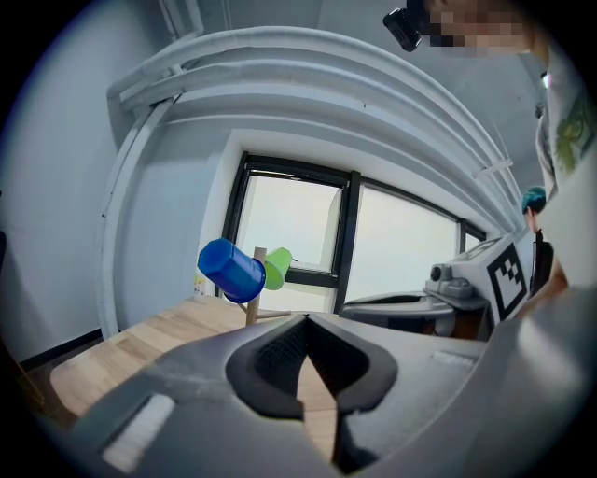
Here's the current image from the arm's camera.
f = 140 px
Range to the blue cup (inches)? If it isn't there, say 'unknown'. ~5.8 inches
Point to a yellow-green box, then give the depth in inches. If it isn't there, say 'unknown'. unknown
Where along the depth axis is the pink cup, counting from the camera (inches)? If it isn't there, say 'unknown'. unknown
